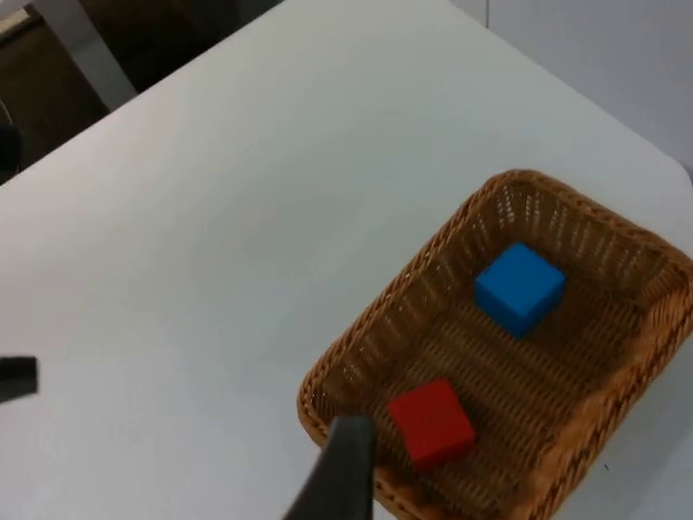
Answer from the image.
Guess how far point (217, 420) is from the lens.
Approx. 57.6 cm.
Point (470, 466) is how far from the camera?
Approx. 51.3 cm.
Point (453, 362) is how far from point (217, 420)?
Approx. 21.0 cm.
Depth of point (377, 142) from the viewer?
Approx. 68.8 cm.
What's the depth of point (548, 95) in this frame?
Approx. 68.0 cm.
